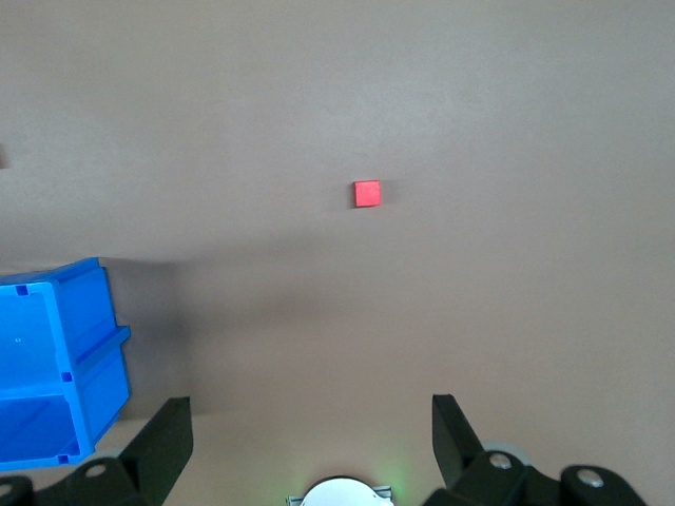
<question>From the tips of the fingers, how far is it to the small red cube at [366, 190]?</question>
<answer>About 447 millimetres</answer>
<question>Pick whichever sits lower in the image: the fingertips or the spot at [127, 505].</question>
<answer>The spot at [127, 505]</answer>
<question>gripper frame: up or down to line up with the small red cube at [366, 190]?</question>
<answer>Up</answer>
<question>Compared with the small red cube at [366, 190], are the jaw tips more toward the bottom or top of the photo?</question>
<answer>Bottom</answer>
